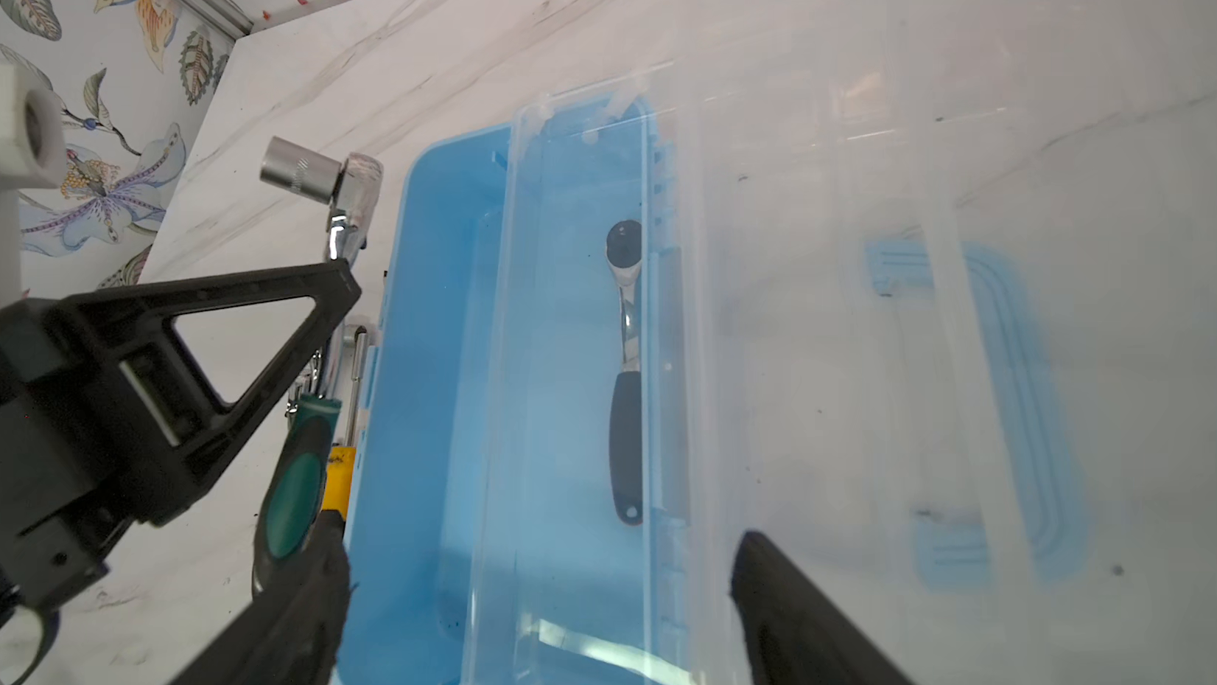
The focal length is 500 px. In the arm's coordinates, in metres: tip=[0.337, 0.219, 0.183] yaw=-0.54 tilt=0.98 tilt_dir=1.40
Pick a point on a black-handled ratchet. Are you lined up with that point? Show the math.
Black-handled ratchet: pixel (625, 400)
Where the gripper would land, going straight down: (704, 535)
Gap right in the image ≈ -0.030 m
Gap up in the image ≈ 0.060 m
Image right, in the arm's axes = (cos(yaw), sin(yaw)) = (cos(-0.54), sin(-0.54)) = (0.858, -0.514)
Image up, in the arm's axes = (-sin(yaw), cos(yaw)) = (0.514, 0.858)
Move = gap right × image right + gap up × image up = -0.030 × (0.858, -0.514) + 0.060 × (0.514, 0.858) = (0.005, 0.067) m
Target = tip + move = (0.337, 0.219) + (0.005, 0.067) = (0.342, 0.286) m
Length of the move = √(0.005² + 0.067²) = 0.067 m
Lined up (within 0.02 m)? 0.067 ≥ 0.02, so no
